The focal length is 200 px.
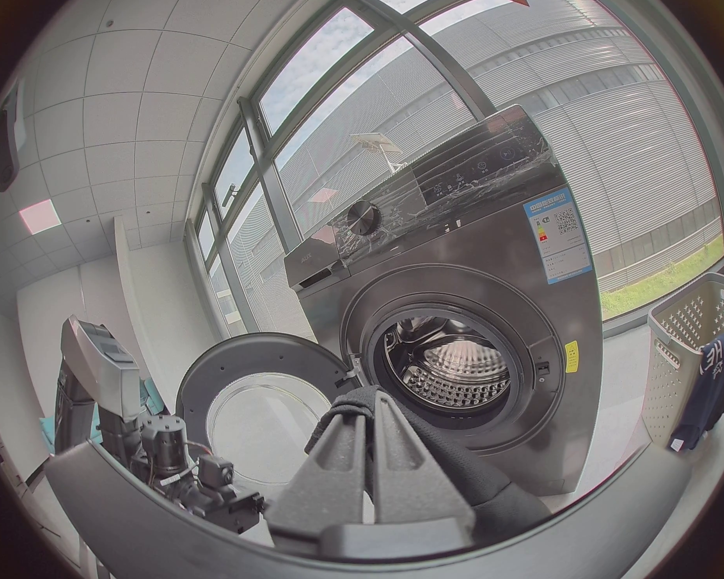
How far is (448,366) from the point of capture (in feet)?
2.024

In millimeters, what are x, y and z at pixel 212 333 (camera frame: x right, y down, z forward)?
(-2654, 792, 3062)

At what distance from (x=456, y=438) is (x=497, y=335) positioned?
0.271 m

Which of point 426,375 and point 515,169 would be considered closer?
point 515,169

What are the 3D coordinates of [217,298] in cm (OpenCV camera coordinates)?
(-241.6, 16.0, 296.3)

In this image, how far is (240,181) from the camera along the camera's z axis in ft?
6.141

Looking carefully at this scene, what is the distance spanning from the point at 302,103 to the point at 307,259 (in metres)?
1.522

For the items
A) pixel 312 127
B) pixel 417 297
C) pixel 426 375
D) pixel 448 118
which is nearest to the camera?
pixel 417 297

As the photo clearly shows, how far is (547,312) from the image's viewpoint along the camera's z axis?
0.214m

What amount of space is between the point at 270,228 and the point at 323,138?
0.934m

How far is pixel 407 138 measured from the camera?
0.913 m

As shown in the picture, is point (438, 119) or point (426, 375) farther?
point (438, 119)

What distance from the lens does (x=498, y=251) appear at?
0.234 metres

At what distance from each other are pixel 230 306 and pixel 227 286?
300 mm

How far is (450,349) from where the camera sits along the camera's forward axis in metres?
0.623

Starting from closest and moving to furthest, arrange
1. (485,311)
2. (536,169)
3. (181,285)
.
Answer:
(536,169) < (485,311) < (181,285)

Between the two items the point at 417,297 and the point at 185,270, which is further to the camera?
the point at 185,270

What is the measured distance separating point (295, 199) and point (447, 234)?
155.6 cm

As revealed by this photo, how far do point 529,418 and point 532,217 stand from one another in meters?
0.342

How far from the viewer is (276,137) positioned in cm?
137.1

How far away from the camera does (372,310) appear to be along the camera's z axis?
0.400 metres

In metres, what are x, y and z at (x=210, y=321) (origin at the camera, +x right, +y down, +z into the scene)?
(-2.647, 0.577, 3.031)

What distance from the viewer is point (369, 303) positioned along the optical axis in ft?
1.299
